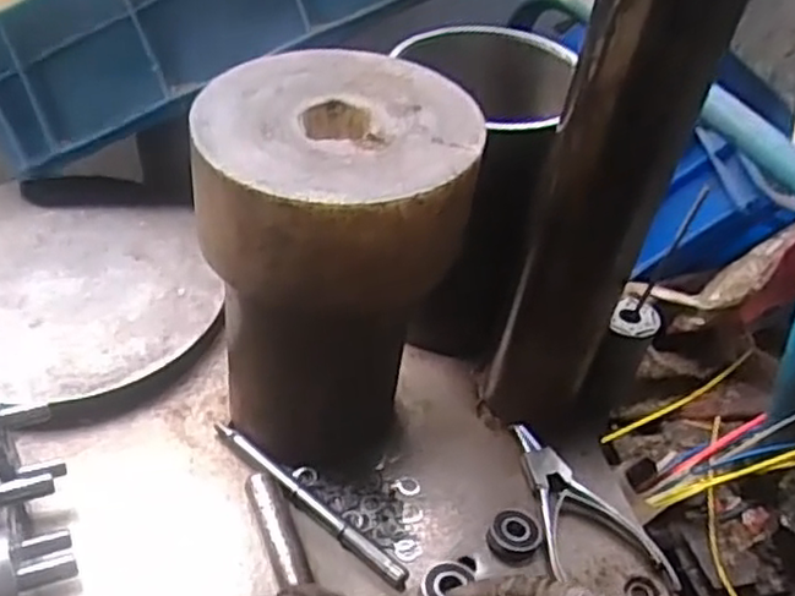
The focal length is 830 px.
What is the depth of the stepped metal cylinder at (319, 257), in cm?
49.9
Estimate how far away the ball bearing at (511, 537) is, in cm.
50.9
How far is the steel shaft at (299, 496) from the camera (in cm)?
52.3
